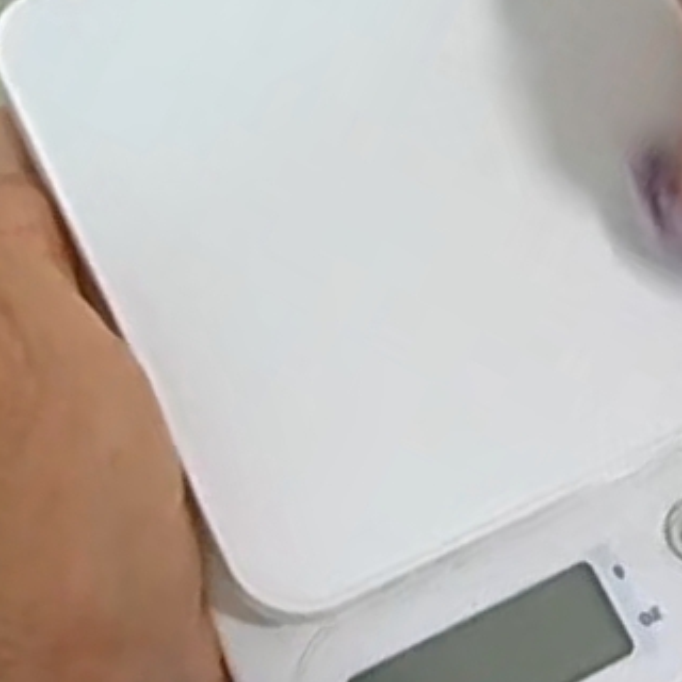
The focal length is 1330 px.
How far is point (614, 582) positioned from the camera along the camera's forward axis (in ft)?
0.75

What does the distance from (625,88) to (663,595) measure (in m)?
0.10

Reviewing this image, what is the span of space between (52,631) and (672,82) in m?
0.15

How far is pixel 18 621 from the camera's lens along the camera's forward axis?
0.627 feet

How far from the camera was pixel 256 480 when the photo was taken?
0.710ft

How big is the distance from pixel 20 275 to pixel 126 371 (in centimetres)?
2.3

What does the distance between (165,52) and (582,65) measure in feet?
0.26

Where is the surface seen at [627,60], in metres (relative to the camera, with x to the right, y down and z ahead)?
(0.055, -0.054, 0.252)

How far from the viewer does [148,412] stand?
0.21 m

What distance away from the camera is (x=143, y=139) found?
23.8 cm

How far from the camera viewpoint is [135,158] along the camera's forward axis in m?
0.24

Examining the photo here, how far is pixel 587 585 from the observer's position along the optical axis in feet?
0.75

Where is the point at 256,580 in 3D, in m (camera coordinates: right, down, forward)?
(-0.013, 0.037, 0.210)

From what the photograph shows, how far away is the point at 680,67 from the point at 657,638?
0.10 metres

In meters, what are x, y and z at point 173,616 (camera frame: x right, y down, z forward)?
(-0.025, 0.041, 0.202)

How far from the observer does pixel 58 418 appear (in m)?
0.20

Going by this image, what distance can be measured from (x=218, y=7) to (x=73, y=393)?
84 millimetres

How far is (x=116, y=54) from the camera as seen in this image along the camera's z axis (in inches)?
9.59
